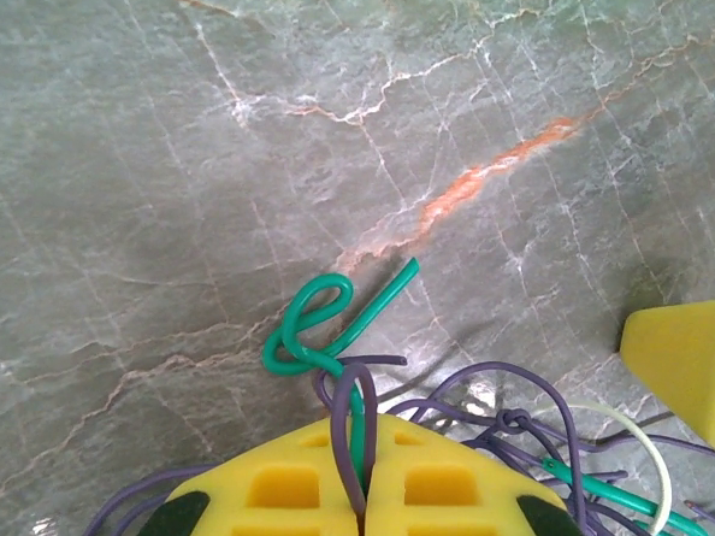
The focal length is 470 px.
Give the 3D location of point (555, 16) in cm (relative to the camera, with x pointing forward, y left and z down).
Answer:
(12.5, -5.3, -6.7)

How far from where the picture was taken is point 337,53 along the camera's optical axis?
0.108 meters

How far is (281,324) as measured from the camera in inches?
4.25

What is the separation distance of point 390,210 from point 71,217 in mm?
69

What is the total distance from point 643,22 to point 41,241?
16.3cm

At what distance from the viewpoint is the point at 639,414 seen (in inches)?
5.59

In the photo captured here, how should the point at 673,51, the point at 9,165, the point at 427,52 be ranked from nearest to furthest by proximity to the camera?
the point at 9,165 < the point at 427,52 < the point at 673,51

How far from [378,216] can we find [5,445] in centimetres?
9.1

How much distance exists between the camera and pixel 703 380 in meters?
0.105

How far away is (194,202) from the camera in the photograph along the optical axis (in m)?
0.101

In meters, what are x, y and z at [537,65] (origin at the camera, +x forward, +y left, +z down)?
(0.124, -0.047, -0.053)

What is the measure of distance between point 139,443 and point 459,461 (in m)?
0.069

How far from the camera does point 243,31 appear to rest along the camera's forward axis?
0.334ft

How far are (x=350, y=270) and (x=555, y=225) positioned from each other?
5.9 centimetres

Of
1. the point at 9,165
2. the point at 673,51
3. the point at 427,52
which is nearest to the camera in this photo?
the point at 9,165

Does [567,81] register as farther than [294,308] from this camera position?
Yes

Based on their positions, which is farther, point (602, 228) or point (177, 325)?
point (602, 228)

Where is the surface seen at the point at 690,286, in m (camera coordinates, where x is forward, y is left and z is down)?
(0.145, -0.103, 0.006)

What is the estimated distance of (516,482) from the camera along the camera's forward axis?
0.067 m

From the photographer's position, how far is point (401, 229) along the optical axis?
115 millimetres

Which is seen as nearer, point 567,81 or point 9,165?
point 9,165

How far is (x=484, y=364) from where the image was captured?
0.403 ft

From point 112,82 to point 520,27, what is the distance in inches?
3.90
